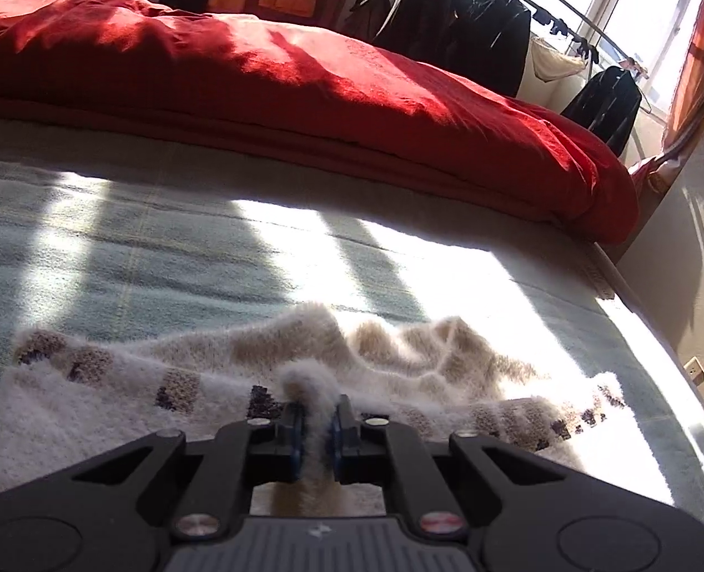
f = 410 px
(1) If you measured straight from the spot at pixel x=504, y=159 to the spot at pixel x=502, y=113 with a ruler, what would you get?
[A] 0.204 m [B] 0.106 m
Solution: A
(2) Work out how far the spot at pixel x=597, y=396 is from the camera's viewpoint.
[A] 0.207 m [B] 0.315 m [C] 0.136 m
Solution: B
(3) Can you tell me whether the spot at pixel x=58, y=74 or the spot at pixel x=212, y=505 is closer to the camera?
[A] the spot at pixel x=58, y=74 [B] the spot at pixel x=212, y=505
Solution: B
(4) camera distance: the spot at pixel x=504, y=159 less than the spot at pixel x=502, y=113?
[A] Yes [B] No
Solution: A
(5) Give me the range from the camera to the spot at pixel x=639, y=252.
[A] 1.606 m [B] 0.809 m
Solution: A
(6) Let me know the depth of the spot at pixel x=459, y=50.
[A] 1.815 m [B] 0.946 m
Solution: A
